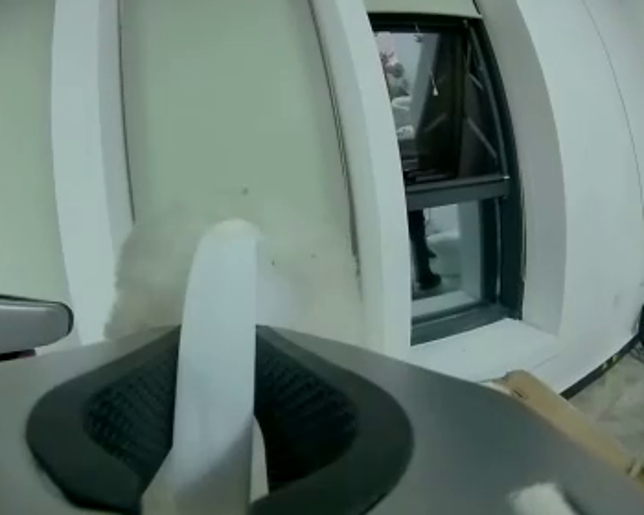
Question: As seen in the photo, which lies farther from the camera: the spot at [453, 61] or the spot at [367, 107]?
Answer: spot at [453, 61]

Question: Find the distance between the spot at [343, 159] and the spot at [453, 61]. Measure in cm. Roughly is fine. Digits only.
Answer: 88

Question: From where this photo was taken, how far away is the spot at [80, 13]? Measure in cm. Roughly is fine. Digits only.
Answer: 48

